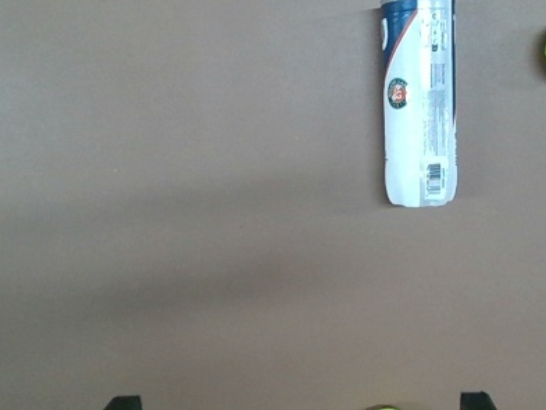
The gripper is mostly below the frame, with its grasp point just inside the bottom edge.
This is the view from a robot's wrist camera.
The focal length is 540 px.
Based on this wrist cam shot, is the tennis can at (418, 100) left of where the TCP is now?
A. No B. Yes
A
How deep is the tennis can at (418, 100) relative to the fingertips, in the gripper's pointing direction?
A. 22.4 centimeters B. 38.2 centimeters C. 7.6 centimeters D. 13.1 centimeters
B
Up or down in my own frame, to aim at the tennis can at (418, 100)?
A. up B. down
A
